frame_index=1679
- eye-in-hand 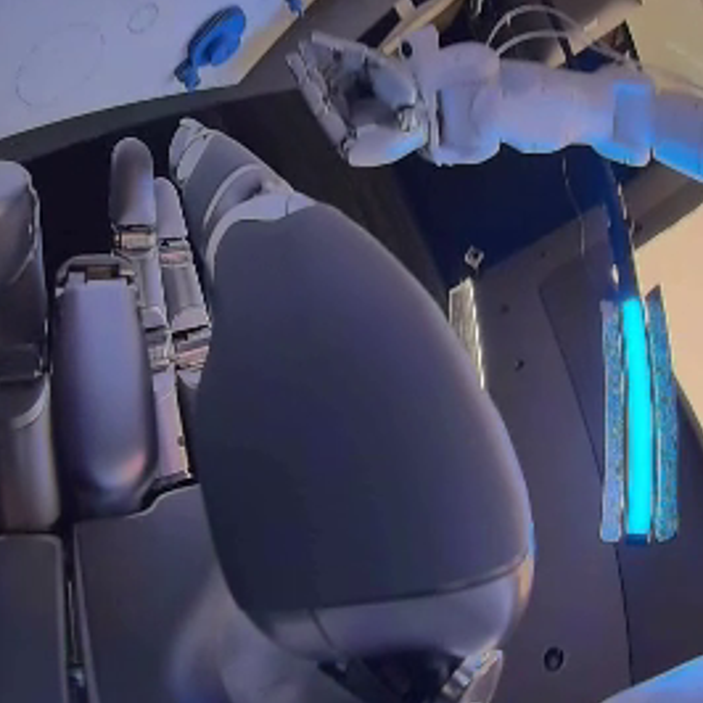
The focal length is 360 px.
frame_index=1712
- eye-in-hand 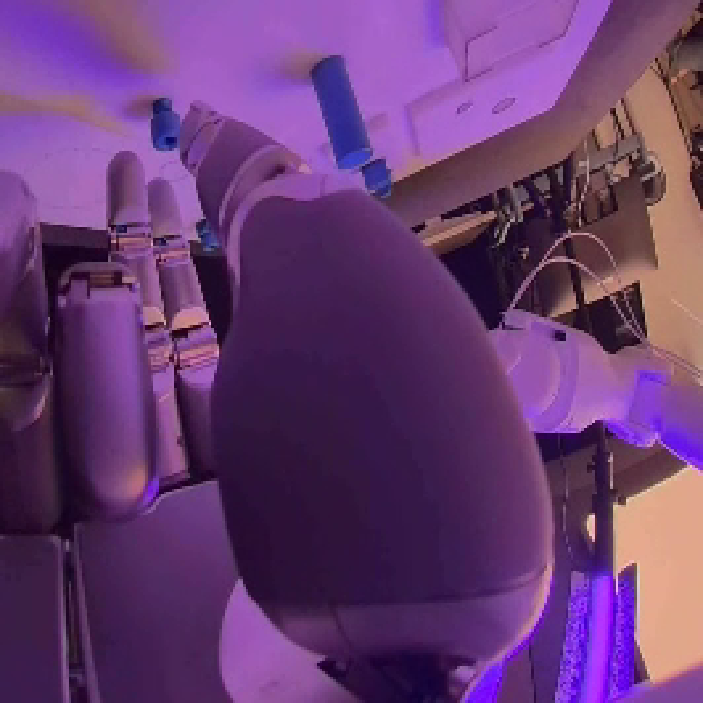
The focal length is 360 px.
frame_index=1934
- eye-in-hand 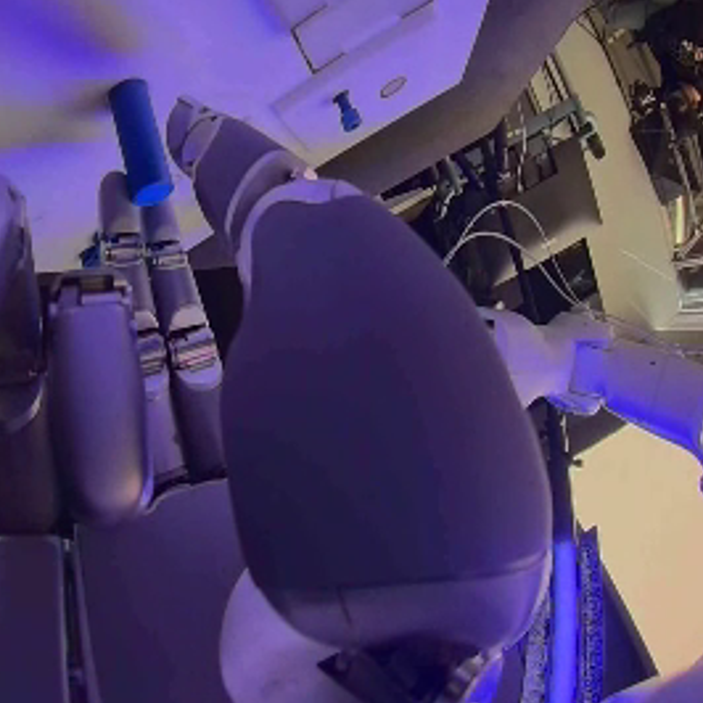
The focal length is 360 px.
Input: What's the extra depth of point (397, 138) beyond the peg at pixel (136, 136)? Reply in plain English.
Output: 0.308 m more distance.
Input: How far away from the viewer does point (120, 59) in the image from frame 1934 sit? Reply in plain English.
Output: Its depth is about 0.094 m.
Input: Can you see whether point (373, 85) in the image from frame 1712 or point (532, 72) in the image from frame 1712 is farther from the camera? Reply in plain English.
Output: Point (532, 72) in the image from frame 1712 is deeper.
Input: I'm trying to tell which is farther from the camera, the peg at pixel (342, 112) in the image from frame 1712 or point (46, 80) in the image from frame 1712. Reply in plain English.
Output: The peg at pixel (342, 112) in the image from frame 1712.
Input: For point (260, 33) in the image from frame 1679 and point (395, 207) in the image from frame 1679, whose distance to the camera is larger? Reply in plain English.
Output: Probably point (395, 207) in the image from frame 1679.
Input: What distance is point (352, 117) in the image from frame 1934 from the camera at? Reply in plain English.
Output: Approximately 0.207 m.
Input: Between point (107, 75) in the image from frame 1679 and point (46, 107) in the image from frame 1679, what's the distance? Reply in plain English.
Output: roughly 0.051 m
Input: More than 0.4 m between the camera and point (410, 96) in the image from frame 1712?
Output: no
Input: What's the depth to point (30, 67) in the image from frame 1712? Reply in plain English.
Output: Looks like 0.064 m.
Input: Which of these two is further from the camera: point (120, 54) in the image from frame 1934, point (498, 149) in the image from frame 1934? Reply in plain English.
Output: That would be point (498, 149) in the image from frame 1934.
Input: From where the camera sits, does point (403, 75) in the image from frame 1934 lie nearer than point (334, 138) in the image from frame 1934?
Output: yes
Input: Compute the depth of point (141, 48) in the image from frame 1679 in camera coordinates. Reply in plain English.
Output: The depth is 0.187 m.
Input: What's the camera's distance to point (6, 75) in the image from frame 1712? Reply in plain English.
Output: Estimated at 0.060 m.
